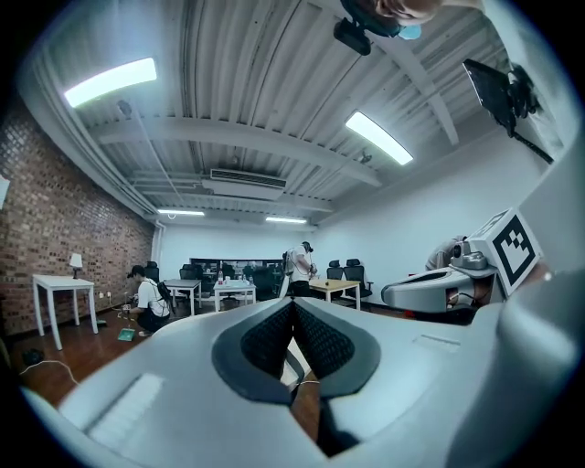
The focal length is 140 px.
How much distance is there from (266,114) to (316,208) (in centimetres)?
277.5

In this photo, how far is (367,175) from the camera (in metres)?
2.445

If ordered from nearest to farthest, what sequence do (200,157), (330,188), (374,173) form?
(200,157)
(374,173)
(330,188)

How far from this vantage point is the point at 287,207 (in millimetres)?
4586

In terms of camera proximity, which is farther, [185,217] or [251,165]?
[185,217]

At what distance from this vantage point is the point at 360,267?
3137 mm

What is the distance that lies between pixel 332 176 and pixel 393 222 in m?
1.673

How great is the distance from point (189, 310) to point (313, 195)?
4498mm

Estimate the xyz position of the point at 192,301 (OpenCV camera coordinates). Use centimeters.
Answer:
(-192.2, 133.9, 213.5)

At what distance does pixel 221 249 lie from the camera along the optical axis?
4342 mm

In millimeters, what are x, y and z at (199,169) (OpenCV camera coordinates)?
(-1844, -1234, 2297)

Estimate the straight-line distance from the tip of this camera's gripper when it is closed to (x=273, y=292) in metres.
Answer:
3.512

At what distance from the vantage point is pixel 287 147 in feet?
5.858

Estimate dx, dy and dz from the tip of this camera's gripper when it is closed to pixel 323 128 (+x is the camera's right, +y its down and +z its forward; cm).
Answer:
(43.1, -154.8, 158.5)

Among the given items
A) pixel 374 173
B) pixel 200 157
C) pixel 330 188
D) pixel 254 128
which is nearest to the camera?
pixel 254 128

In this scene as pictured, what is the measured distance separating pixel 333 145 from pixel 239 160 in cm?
167.3

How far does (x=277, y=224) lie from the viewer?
15.818 ft

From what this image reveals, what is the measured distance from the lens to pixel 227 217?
13.779 feet

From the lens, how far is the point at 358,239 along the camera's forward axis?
3379 mm

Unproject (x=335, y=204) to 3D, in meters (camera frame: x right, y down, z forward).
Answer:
(1.304, -0.844, 4.100)

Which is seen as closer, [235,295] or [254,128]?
[254,128]

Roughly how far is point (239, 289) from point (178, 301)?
254.1 centimetres

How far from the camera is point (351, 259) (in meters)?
3.559

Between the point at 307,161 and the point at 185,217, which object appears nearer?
the point at 307,161

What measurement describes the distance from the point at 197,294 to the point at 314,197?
451.4cm

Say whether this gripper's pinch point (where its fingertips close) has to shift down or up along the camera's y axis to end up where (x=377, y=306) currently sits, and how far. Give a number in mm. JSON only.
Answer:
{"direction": "down", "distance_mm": 1662}

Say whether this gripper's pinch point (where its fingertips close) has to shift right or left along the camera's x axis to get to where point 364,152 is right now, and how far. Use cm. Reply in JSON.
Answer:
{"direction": "right", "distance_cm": 95.6}
